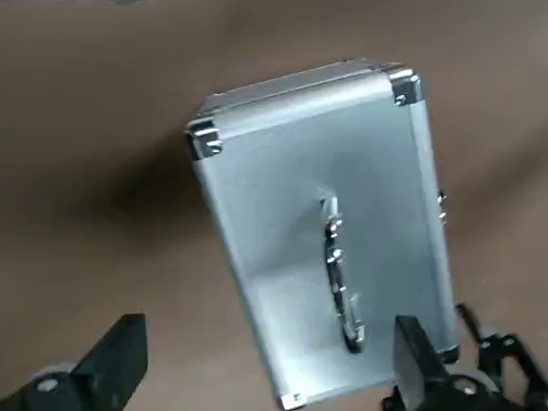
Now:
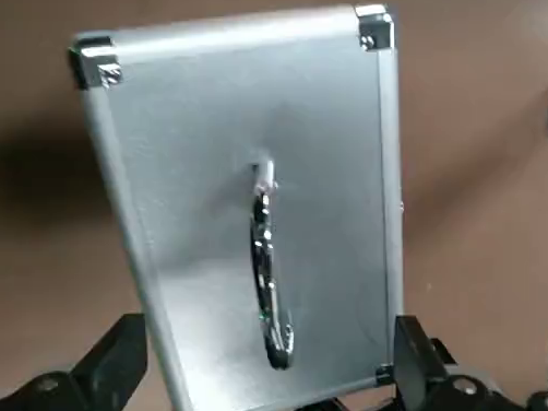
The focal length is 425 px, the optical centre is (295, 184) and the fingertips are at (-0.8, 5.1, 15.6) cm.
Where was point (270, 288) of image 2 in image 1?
[341, 293]
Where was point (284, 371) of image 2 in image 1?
[359, 355]
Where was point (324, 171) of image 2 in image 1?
[377, 197]
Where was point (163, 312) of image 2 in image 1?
[261, 313]
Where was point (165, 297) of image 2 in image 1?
[262, 303]
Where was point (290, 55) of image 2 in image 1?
[343, 116]
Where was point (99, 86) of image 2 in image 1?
[207, 157]
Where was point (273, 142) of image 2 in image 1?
[335, 180]
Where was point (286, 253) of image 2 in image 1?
[353, 259]
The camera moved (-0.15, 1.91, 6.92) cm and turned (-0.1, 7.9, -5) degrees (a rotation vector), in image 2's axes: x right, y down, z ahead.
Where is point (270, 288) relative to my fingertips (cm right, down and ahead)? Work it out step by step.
Same point in image 1: (341, 293)
Lens distortion: small
Corrected for the turn = (341, 293) rotated by (0.1, -7.9, 5) degrees = (273, 293)
Parallax in y = 293 - 288 = 5 px, too small to triangulate
Estimated depth ≈ 21.6 cm
Right of the camera = (x - centre x) · depth / focal length = (270 - 295) · 21.6 / 425 = -1.3 cm
Down from the camera = (y - centre y) · depth / focal length = (288 - 184) · 21.6 / 425 = 5.3 cm
Offset = (right, down, depth) - fingertips = (-1.3, 5.3, 21.6) - (-0.8, 5.1, 15.6) = (-0.5, 0.2, 6.0) cm
Between the fingers? no
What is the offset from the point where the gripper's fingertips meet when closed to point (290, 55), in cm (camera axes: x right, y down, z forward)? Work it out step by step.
Same point in image 1: (343, 116)
Lens distortion: small
Corrected for the turn = (343, 116) rotated by (0.1, -7.9, 5) degrees = (290, 118)
Parallax in y = 118 - 55 = 63 px
Pixels from centre = 118 - 184 = -66 px
Depth = (focal length · move down - pixels from centre · move ahead) / parallax = (425 · 1.91 - (-66) · 6.92) / 63 = (811.75 - (-456.72)) / 63 = 1268.47 / 63 = 20.1 cm
Right of the camera = (x - centre x) · depth / focal length = (290 - 295) · 20.1 / 425 = -0.2 cm
Down from the camera = (y - centre y) · depth / focal length = (55 - 184) · 20.1 / 425 = -6.1 cm
Offset = (right, down, depth) - fingertips = (-0.2, -6.1, 20.1) - (-0.8, 5.1, 15.6) = (0.6, -11.2, 4.5) cm
Between the fingers? no
